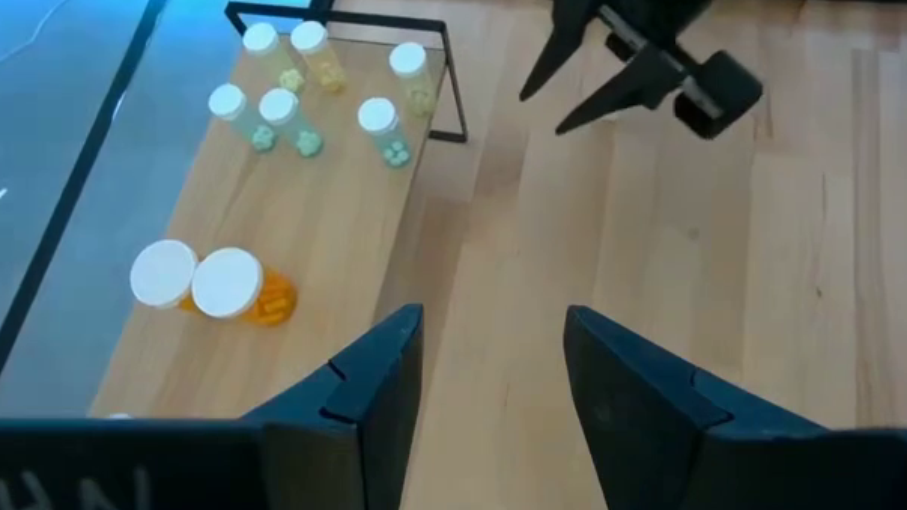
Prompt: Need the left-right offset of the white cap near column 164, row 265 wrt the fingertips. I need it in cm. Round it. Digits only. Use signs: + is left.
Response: 20

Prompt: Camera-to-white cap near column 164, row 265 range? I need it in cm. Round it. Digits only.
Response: 32

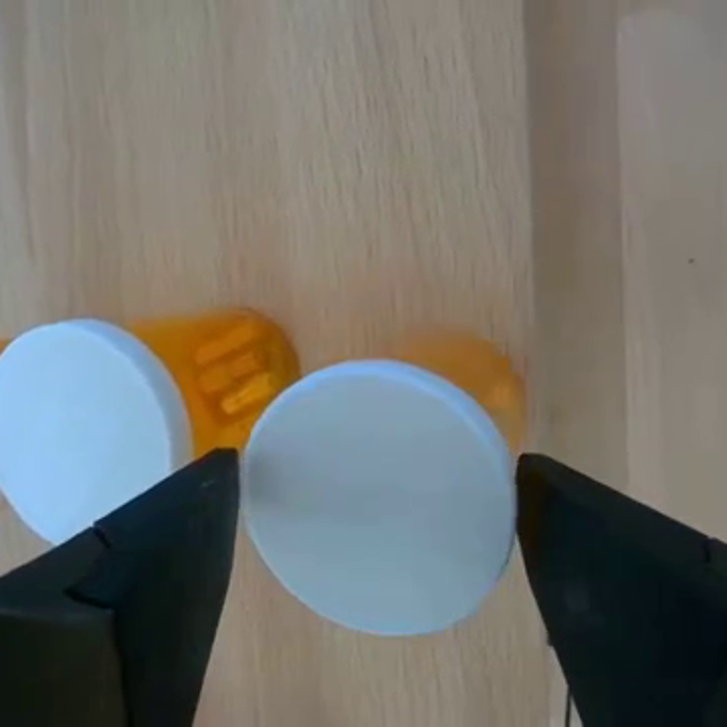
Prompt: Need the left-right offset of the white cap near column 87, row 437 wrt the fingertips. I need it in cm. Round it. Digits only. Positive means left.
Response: 5

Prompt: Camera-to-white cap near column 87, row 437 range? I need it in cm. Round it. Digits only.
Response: 12

